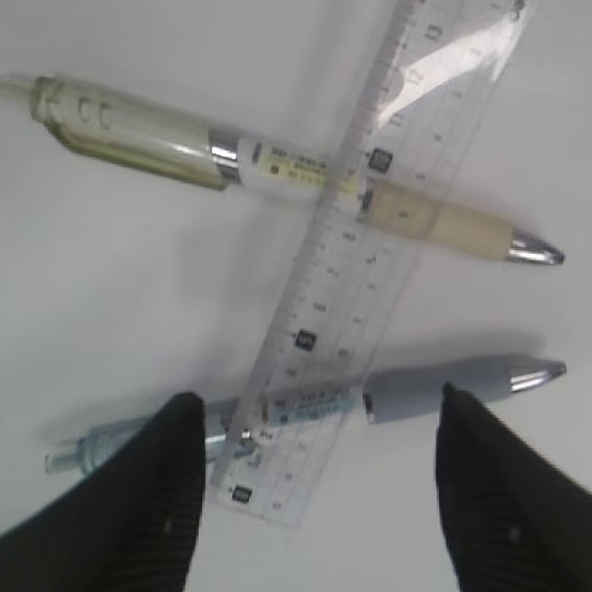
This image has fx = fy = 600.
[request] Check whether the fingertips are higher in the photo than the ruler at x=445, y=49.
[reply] No.
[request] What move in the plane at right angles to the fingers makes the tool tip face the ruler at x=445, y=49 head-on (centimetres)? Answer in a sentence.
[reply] Jog 3.0 centimeters right and 7.1 centimeters up.
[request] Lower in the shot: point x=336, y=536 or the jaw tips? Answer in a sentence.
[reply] In the shot, point x=336, y=536 appears lower than the jaw tips.
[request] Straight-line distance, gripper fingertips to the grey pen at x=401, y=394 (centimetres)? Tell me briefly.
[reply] About 5.2 centimeters straight-line.
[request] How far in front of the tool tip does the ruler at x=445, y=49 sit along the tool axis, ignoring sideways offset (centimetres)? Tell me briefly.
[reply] Around 5.7 centimeters forward.
